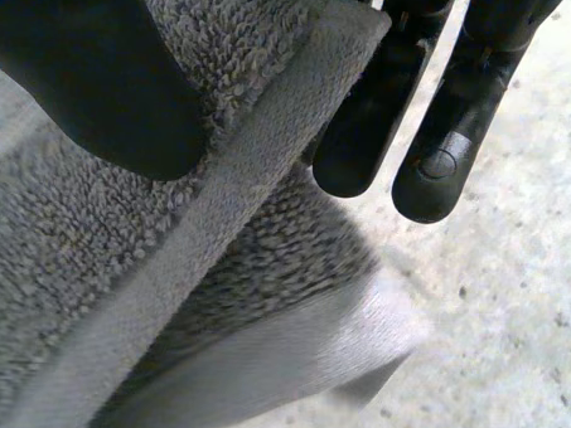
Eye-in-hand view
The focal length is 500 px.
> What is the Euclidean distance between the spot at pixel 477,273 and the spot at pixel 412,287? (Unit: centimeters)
7 centimeters
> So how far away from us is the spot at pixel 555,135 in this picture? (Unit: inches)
24 inches
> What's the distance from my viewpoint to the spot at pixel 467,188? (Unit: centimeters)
58 centimeters
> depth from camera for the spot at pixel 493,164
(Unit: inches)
23 inches
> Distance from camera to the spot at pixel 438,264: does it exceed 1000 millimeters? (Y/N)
N
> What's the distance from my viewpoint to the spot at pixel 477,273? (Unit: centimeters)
55 centimeters
